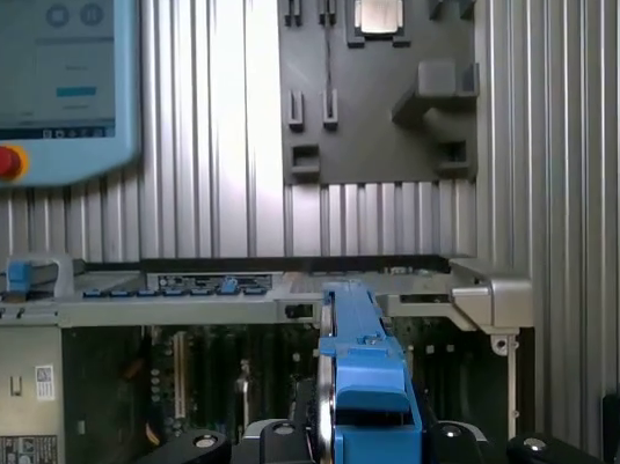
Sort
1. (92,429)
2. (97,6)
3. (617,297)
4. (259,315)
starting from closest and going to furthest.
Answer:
(259,315) < (92,429) < (97,6) < (617,297)

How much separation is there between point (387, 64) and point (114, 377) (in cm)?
40.6

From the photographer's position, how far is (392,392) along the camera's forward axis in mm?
100

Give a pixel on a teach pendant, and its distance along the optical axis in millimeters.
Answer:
(42,66), 455 millimeters

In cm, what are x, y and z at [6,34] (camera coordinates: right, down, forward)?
(-30.7, -20.0, 45.7)

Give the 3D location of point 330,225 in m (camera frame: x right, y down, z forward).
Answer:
(0.022, -0.008, 0.488)

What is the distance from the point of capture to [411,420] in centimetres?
10.3

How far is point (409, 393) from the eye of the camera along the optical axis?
105mm

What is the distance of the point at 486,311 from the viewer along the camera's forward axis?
32.4 cm

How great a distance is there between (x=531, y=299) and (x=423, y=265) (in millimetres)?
153

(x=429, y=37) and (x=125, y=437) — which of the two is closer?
(x=125, y=437)

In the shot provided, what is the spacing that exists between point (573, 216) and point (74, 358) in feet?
1.624

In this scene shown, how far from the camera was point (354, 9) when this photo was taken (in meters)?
0.464

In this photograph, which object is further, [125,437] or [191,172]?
[191,172]

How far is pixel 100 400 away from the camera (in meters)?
0.388

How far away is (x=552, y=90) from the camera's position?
47.7cm

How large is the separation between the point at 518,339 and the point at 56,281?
1.165 feet

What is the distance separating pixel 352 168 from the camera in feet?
1.580
